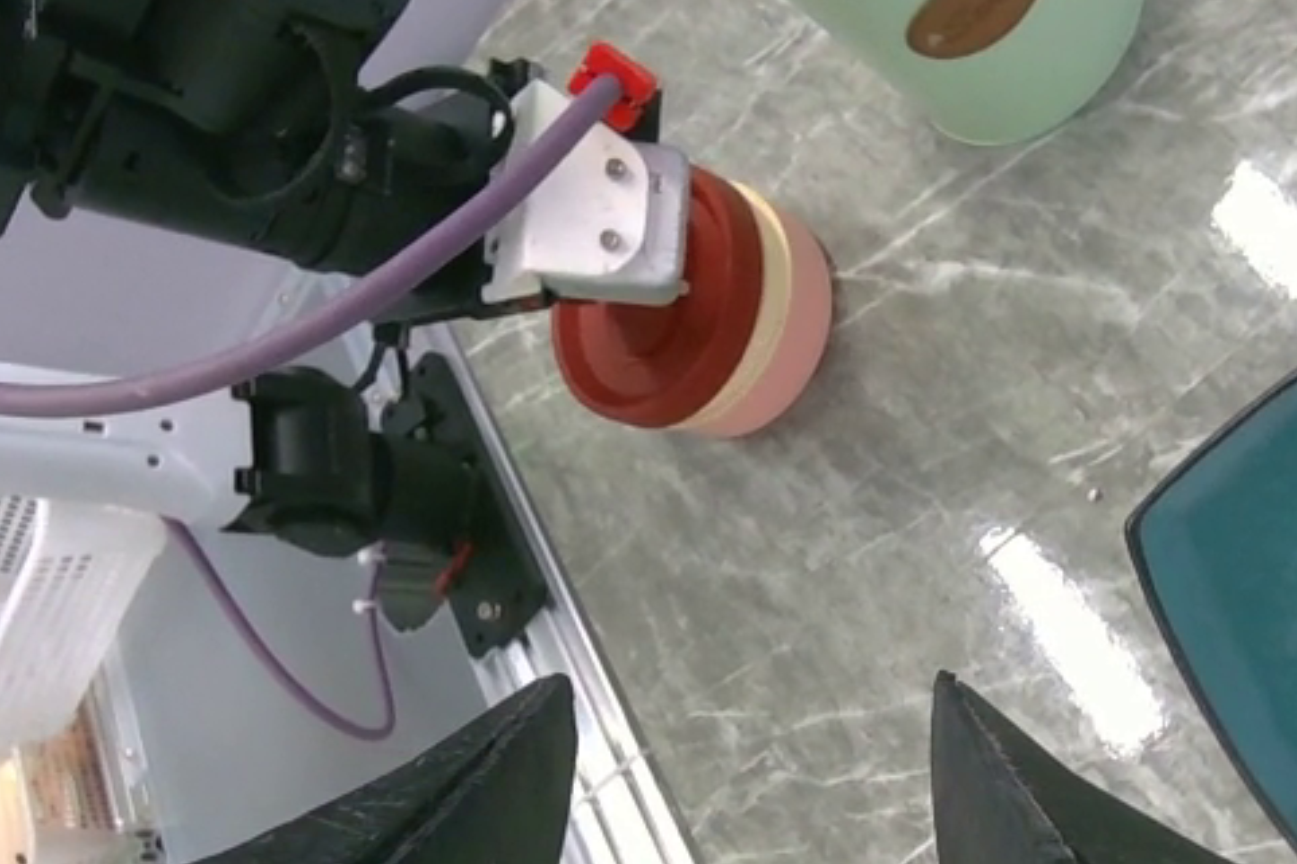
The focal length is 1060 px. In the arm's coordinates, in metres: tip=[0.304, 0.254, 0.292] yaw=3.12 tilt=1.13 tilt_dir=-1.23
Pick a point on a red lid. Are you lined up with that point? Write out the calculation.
Red lid: pixel (641, 364)
Going straight down, the gripper lands at: (1240, 711)
Gap right in the image: about -0.219 m
Gap up in the image: about 0.146 m
Image right, in the arm's axes = (cos(yaw), sin(yaw)) = (cos(3.12), sin(3.12)) = (-1.000, 0.022)
Image up, in the arm's axes = (-sin(yaw), cos(yaw)) = (-0.022, -1.000)
Move = gap right * image right + gap up * image up = -0.219 * (-1.000, 0.022) + 0.146 * (-0.022, -1.000) = (0.216, -0.151) m
Goal = tip + move = (0.304, 0.254) + (0.216, -0.151) = (0.520, 0.103) m
Length of the move = sqrt(0.216^2 + (-0.151)^2) = 0.264 m
Lined up (within 0.02 m)? 0.264 >= 0.02, so no
